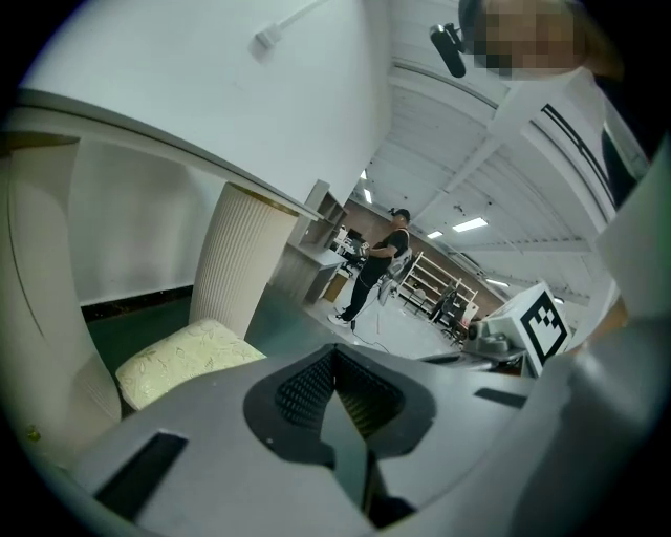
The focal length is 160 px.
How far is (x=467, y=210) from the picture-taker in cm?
267.5

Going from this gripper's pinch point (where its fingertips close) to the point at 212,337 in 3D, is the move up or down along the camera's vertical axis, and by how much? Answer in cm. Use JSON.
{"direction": "down", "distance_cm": 9.8}

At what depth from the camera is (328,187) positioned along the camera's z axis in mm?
1225

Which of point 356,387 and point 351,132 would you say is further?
point 351,132

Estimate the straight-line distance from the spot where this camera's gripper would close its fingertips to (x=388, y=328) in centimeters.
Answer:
284.8

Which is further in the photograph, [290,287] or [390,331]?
[390,331]

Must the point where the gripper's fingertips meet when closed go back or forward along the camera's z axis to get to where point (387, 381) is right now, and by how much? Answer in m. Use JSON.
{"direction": "back", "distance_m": 0.053}

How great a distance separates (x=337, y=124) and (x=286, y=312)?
4.956 feet

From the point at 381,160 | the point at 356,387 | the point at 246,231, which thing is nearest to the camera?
the point at 356,387

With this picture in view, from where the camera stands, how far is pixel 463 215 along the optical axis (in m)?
2.90

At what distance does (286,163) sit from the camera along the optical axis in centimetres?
84.2

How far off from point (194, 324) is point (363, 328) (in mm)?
2164

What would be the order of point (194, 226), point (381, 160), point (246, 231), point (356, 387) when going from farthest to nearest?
1. point (381, 160)
2. point (194, 226)
3. point (246, 231)
4. point (356, 387)

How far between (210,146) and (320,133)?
0.76m

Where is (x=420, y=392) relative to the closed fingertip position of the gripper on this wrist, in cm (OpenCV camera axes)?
(2.3, -0.8, -6.5)

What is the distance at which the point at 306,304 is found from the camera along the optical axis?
1.98m

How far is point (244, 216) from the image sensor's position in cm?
40.8

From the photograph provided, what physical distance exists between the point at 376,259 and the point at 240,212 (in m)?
1.58

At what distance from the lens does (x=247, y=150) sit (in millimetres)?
585

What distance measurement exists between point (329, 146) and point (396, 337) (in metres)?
2.77

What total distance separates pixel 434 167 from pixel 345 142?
195.1 centimetres

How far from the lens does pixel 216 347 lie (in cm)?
27.2

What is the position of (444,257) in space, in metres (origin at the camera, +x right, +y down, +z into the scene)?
(3.272, -0.357, 4.240)

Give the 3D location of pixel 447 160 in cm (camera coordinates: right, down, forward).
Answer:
(170.9, -165.8, 185.3)

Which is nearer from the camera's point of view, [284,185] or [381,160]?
[284,185]

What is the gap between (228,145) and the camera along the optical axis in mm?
490

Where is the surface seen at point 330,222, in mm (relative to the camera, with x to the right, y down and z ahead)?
(-49, -518, 1729)
